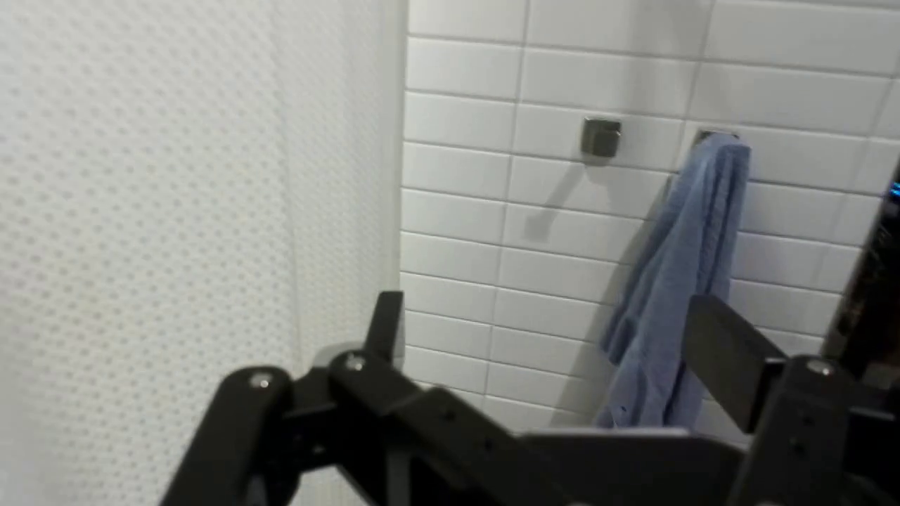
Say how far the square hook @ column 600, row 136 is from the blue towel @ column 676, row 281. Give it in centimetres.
Around 25.7 centimetres, point to point.

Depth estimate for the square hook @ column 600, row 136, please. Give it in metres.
0.832 metres.

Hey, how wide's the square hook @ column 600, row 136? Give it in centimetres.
It measures about 6.1 centimetres.

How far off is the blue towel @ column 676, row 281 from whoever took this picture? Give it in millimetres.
About 786 millimetres.

